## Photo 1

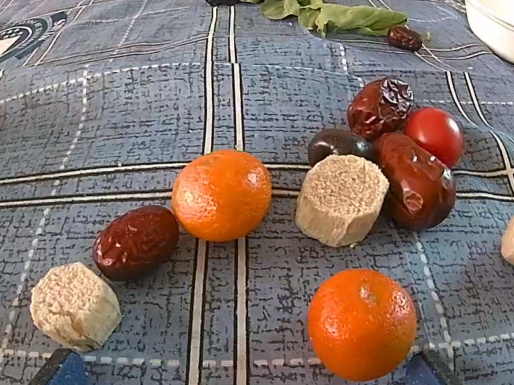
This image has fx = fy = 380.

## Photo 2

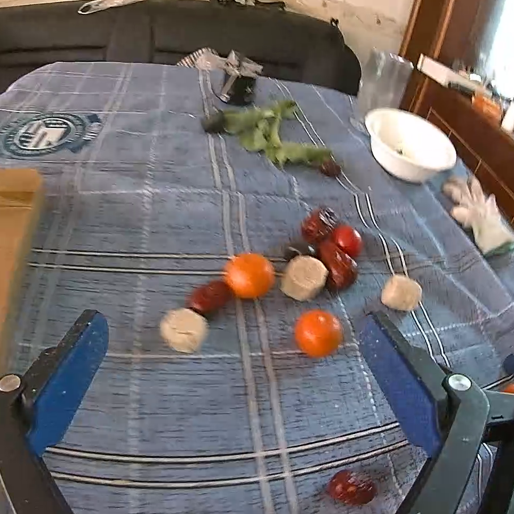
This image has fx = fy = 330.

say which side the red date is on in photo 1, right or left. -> left
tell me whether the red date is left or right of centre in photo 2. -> right
